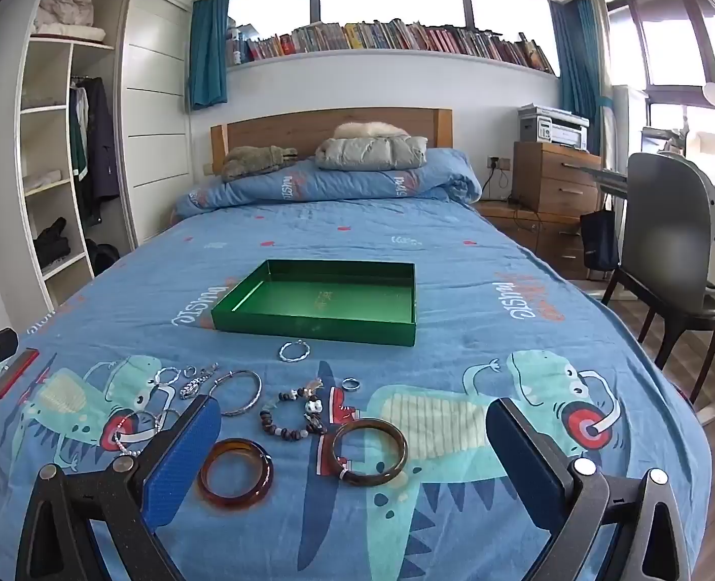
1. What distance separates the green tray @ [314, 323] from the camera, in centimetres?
41.1 cm
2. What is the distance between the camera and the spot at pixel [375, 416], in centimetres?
30.1 cm
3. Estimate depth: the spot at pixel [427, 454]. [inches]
10.1 in
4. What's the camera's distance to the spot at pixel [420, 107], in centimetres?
167.3 cm
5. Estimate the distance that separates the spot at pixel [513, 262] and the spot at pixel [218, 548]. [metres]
0.764 m
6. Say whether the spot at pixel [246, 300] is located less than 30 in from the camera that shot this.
yes
